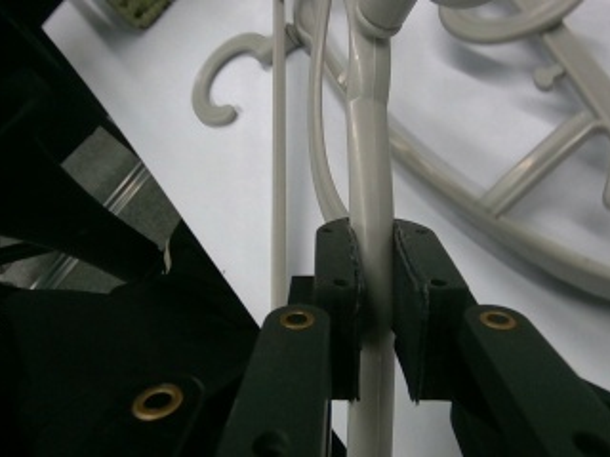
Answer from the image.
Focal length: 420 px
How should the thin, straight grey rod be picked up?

Gently, without bending it

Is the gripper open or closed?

It is closed around a grey bar.

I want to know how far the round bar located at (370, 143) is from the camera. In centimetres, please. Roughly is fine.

12 cm

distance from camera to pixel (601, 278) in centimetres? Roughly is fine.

12 cm

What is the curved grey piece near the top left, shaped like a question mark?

It looks like a hook for hanging things on.

